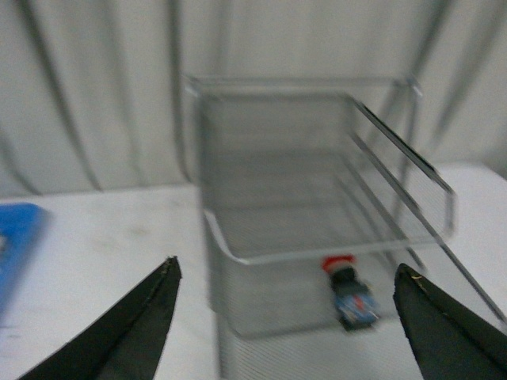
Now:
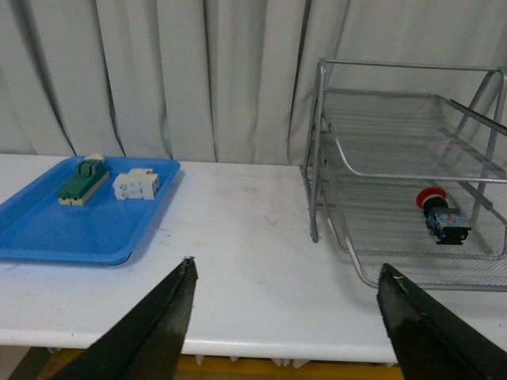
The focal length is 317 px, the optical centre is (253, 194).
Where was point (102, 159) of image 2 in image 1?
out of view
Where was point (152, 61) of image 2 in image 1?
out of view
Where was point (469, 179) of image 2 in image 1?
[379, 248]
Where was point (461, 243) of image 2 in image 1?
[372, 328]
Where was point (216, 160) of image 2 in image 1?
[96, 188]
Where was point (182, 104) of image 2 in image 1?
[26, 130]
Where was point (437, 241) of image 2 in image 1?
[344, 327]
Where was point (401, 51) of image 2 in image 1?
[303, 48]
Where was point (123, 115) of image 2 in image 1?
out of view
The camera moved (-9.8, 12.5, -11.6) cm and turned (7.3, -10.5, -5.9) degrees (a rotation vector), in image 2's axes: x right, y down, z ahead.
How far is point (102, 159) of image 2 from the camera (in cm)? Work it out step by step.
Match in image 1: out of view, so can't triangulate
Depth ≈ 68.0 cm
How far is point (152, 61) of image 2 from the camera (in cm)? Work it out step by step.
Match in image 1: out of view, so can't triangulate
Depth ≈ 61.4 cm
